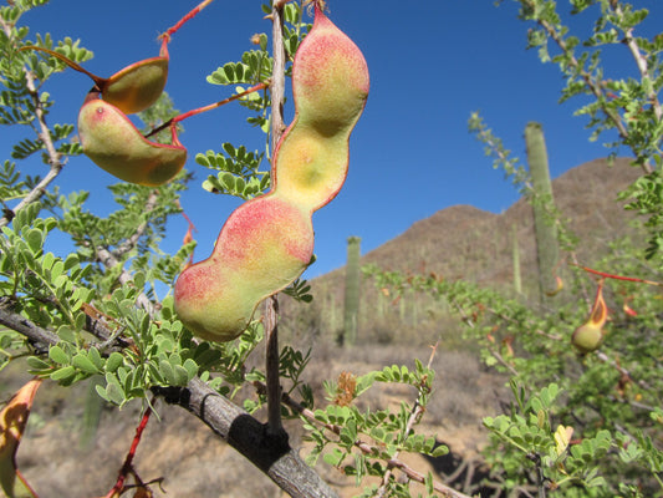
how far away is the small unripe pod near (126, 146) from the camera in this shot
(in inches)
It's roughly 5.0 inches from the lens.
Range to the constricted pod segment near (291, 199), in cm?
About 12.1 centimeters from the camera.
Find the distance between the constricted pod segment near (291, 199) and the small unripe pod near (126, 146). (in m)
It's about 0.045 meters.
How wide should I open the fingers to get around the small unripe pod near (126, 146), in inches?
Probably around 0.5 inches.
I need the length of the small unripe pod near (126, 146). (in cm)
Somewhere around 2.9 centimeters.
